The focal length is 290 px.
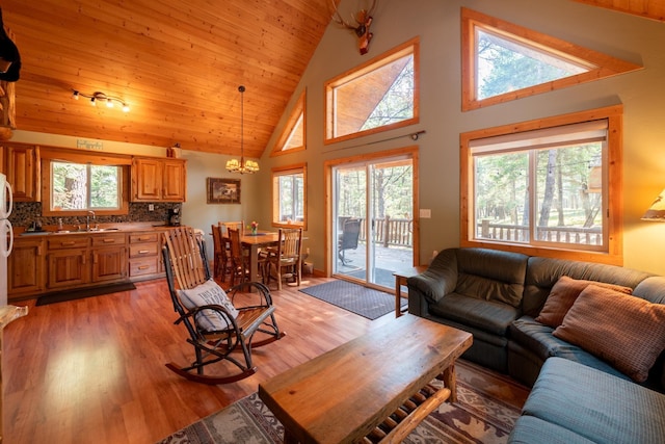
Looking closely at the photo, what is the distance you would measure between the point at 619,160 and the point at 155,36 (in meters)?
5.78

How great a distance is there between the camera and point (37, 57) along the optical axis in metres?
3.86

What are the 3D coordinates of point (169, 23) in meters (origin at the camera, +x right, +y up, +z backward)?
(-2.34, 2.85, -4.12)

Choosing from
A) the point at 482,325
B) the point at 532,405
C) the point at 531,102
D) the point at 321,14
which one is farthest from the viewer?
the point at 321,14

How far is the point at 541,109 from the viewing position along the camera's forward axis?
114 inches

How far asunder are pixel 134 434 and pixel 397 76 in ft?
16.2

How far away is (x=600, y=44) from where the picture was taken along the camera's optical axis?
258 centimetres

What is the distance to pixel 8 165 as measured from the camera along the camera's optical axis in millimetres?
4176

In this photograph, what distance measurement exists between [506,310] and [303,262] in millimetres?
3743

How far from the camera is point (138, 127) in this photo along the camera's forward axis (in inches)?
209

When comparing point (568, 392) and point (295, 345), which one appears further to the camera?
point (295, 345)

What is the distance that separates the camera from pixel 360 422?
1.20 metres

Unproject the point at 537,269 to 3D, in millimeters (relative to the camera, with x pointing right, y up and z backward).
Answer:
(1902, -443, -2662)

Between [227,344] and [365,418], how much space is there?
1.64 meters

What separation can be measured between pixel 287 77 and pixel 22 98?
408 centimetres

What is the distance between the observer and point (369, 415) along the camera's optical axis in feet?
4.09

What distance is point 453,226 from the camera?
3.60 meters

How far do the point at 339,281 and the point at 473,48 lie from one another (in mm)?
3860

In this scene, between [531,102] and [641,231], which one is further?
[531,102]

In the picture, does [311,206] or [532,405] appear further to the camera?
[311,206]

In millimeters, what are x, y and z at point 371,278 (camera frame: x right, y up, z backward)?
(641, -923, -4723)

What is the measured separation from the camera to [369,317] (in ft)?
11.4

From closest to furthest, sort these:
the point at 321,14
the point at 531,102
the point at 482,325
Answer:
the point at 482,325
the point at 531,102
the point at 321,14
